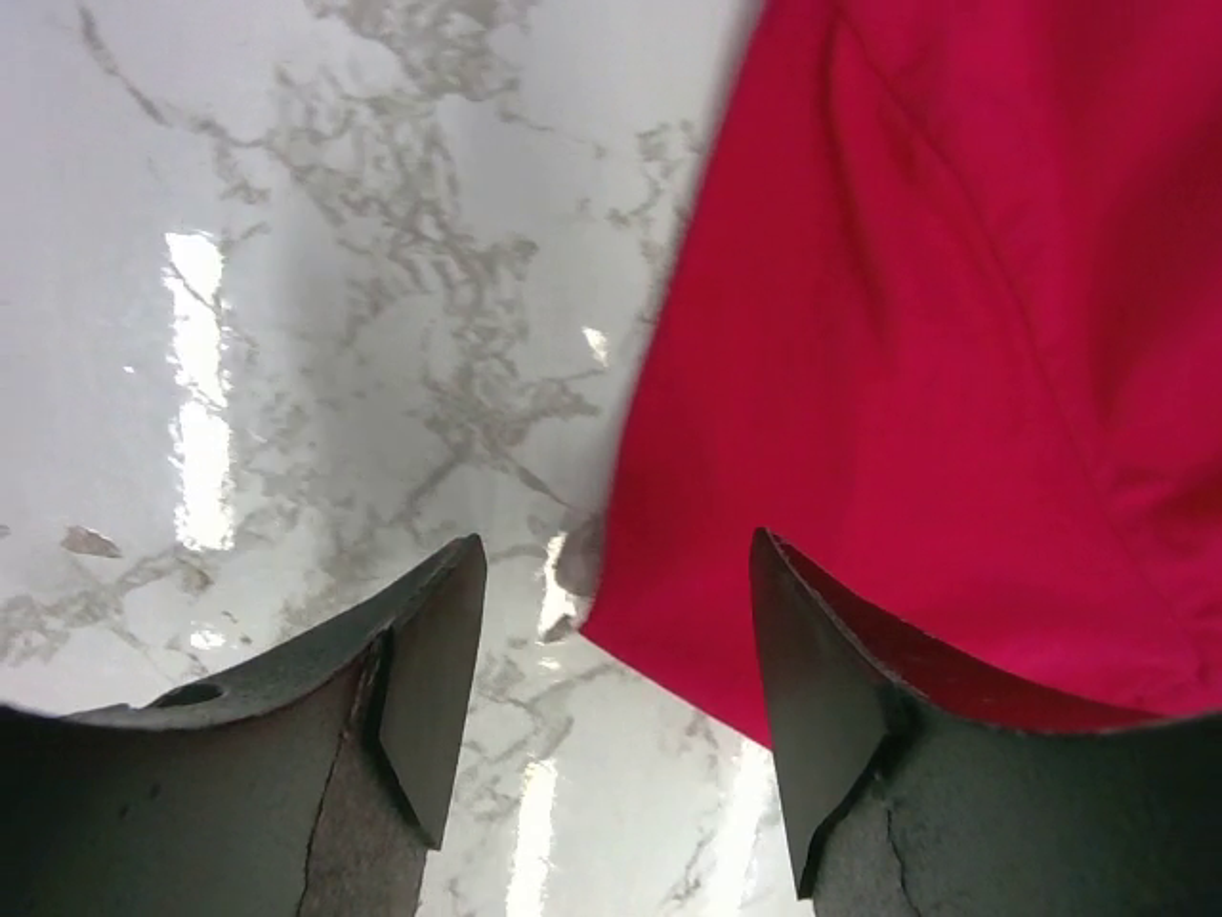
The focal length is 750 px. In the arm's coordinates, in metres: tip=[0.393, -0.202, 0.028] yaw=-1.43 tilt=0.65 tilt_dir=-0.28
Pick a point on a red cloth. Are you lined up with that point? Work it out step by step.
Red cloth: pixel (936, 362)
Going straight down, the gripper lands at: (594, 529)
Offset right in the picture: about 0.079 m
Offset up in the picture: about 0.032 m
Picture right, in the arm's axes = (cos(yaw), sin(yaw)) = (cos(-1.43), sin(-1.43)) = (0.140, -0.990)
Picture up, in the arm's axes = (-sin(yaw), cos(yaw)) = (0.990, 0.140)
Move = offset right * picture right + offset up * picture up = 0.079 * (0.140, -0.990) + 0.032 * (0.990, 0.140) = (0.043, -0.074) m
Target = tip + move = (0.393, -0.202) + (0.043, -0.074) = (0.436, -0.276) m
Distance to move = sqrt(0.043^2 + (-0.074)^2) = 0.086 m
Lined up (within 0.02 m)? 0.086 >= 0.02, so no
